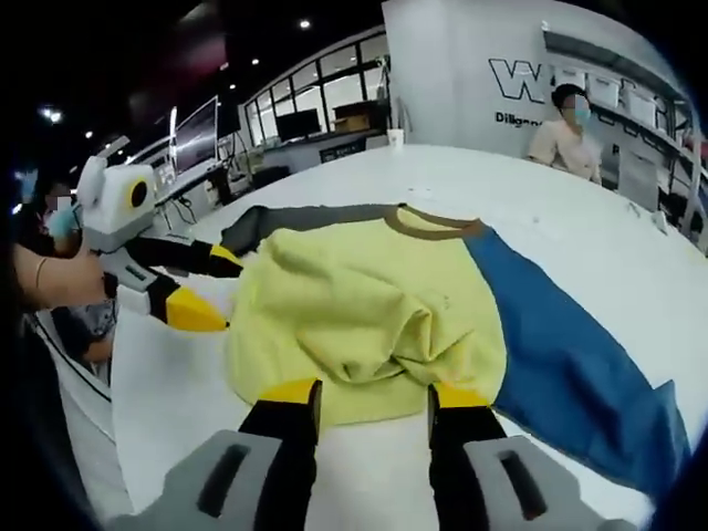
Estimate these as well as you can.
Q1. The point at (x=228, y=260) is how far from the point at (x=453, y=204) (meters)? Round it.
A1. 0.33 m

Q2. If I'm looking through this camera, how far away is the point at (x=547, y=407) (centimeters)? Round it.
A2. 10 cm

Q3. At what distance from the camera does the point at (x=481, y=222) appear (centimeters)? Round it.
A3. 28 cm

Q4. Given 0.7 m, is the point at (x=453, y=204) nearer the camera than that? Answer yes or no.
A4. yes

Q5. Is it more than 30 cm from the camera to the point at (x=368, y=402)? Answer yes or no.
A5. no

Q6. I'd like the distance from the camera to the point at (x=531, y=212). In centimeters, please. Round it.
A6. 32 cm

